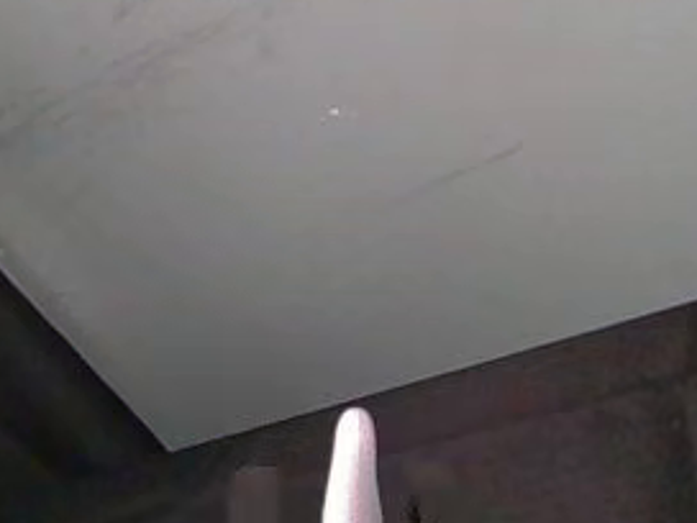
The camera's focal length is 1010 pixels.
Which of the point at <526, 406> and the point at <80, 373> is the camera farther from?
the point at <80, 373>
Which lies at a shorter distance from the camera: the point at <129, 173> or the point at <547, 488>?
the point at <547, 488>
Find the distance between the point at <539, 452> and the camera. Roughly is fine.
406 mm
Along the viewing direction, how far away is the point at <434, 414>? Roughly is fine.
462 mm
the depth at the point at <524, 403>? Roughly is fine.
431 mm
